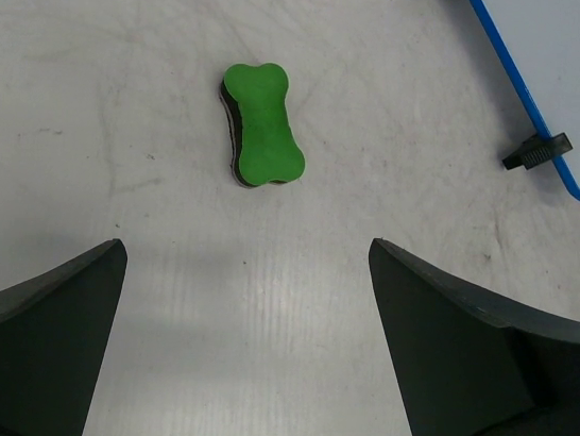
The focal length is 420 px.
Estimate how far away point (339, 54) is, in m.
0.28
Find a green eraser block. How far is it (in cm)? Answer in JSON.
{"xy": [266, 154], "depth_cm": 23.9}
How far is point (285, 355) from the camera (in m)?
0.24
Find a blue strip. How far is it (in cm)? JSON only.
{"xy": [535, 115], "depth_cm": 29.3}
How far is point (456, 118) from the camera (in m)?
0.30
